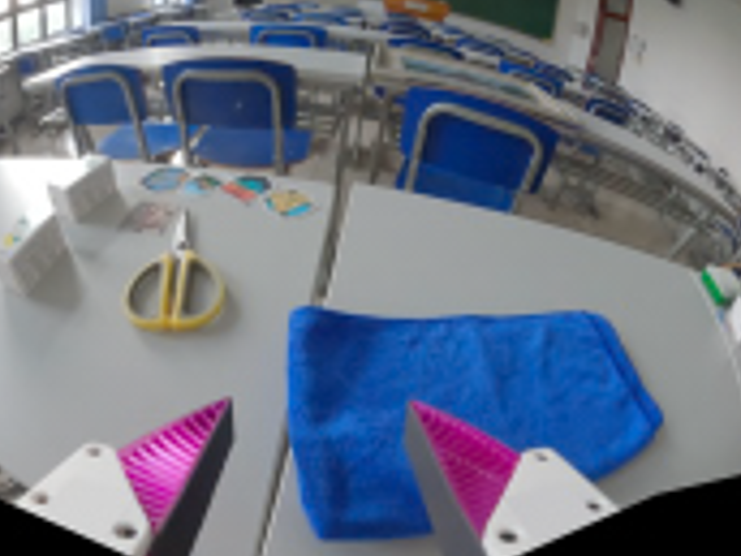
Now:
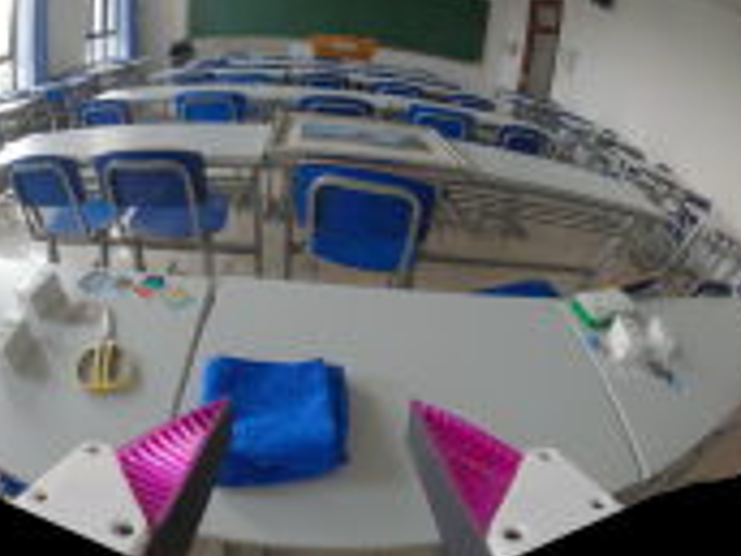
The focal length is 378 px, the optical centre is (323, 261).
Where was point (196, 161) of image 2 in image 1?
[286, 75]
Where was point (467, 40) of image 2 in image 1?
[538, 16]
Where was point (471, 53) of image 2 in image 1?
[542, 30]
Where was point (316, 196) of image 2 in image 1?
[428, 125]
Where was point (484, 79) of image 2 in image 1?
[554, 56]
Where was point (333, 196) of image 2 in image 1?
[447, 127]
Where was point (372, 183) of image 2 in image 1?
[493, 117]
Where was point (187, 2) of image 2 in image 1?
out of view
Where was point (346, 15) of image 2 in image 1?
out of view
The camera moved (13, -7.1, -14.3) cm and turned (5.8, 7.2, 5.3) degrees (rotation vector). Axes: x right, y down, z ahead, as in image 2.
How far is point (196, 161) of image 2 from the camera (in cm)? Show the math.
In image 1: (286, 75)
Lens distortion: too large to triangulate
Depth ≈ 102.0 cm
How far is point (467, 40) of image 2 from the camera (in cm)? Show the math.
In image 1: (538, 16)
Lens distortion: too large to triangulate
Depth ≈ 622.8 cm
